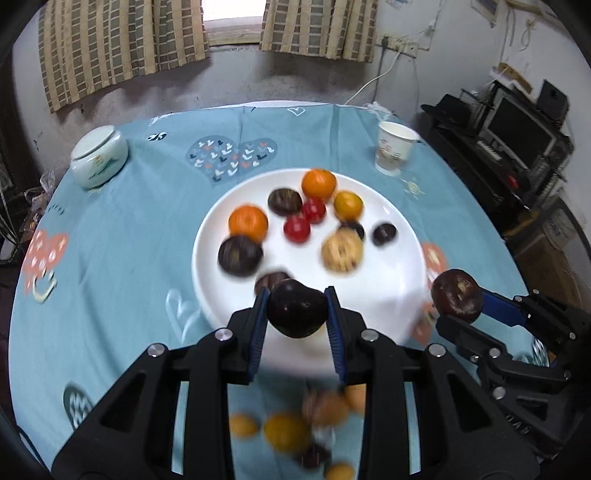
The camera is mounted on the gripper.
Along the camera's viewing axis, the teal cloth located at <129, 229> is 25.7 cm out.
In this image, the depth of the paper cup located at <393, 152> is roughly 33.6 cm.
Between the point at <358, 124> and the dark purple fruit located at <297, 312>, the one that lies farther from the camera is the point at <358, 124>.
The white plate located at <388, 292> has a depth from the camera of 23.5 cm.
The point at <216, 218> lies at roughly 24.7 cm from the camera.
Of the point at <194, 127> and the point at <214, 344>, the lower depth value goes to the point at <214, 344>.
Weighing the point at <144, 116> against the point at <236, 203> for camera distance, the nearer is the point at <236, 203>.
